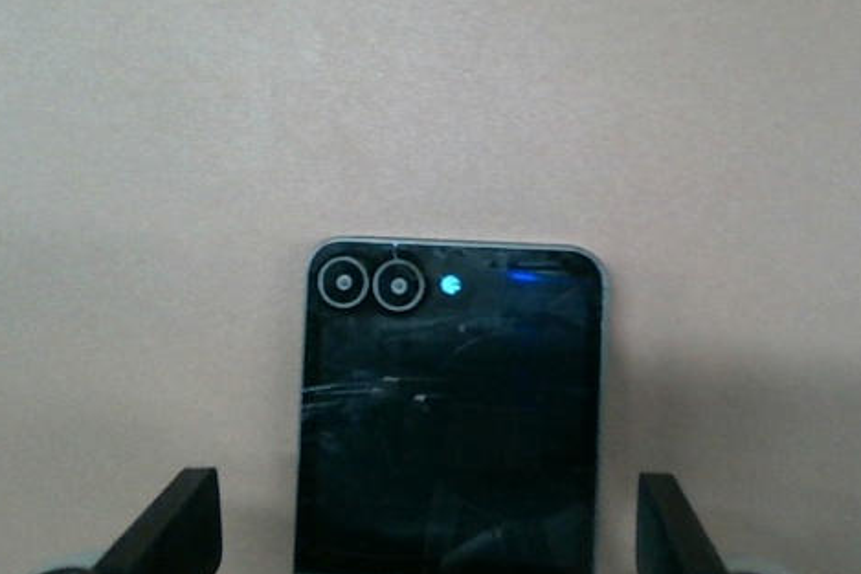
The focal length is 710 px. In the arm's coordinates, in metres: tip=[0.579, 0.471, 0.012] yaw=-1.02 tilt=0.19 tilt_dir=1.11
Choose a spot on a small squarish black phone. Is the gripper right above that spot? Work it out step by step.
Small squarish black phone: at (450, 422)
Where the gripper would land: (439, 482)
Offset right in the picture ≈ 0.003 m
Offset up in the picture ≈ 0.014 m
Picture right, in the arm's axes = (cos(yaw), sin(yaw)) = (cos(-1.02), sin(-1.02)) = (0.523, -0.852)
Picture up, in the arm's axes = (-sin(yaw), cos(yaw)) = (0.852, 0.523)
Move = offset right × picture right + offset up × picture up = 0.003 × (0.523, -0.852) + 0.014 × (0.852, 0.523) = (0.013, 0.005) m
Target = tip + move = (0.579, 0.471) + (0.013, 0.005) = (0.592, 0.476) m
Length of the move = √(0.013² + 0.005²) = 0.014 m
Lined up (within 0.02 m)? 0.014 < 0.02, so yes
